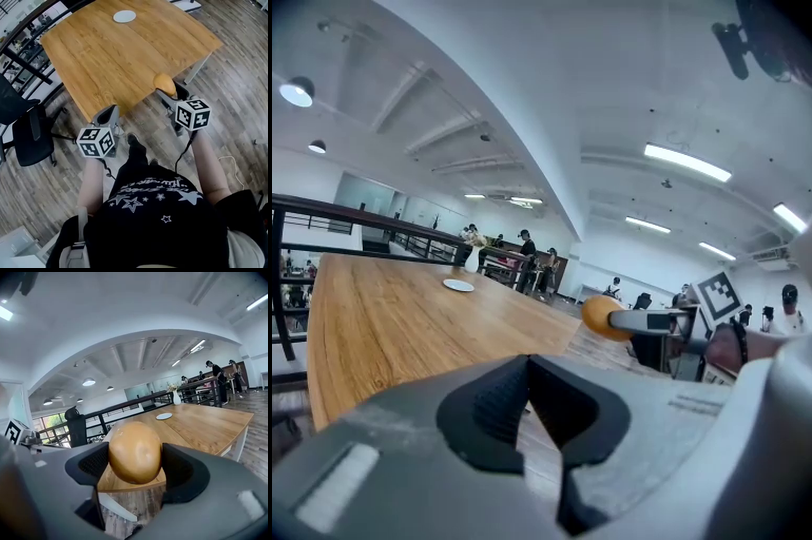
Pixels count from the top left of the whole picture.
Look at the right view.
Which is the far one, the food @ (600, 316) or the spot at pixel (521, 312)?
The spot at pixel (521, 312).
Does the spot at pixel (589, 254) lie beyond 3.8 m of the camera? Yes or no?
Yes
please estimate depth for the spot at pixel (386, 294)
It's 0.36 m away.
Is the spot at pixel (637, 329) at less than 0.4 m from the camera? Yes or no?
Yes
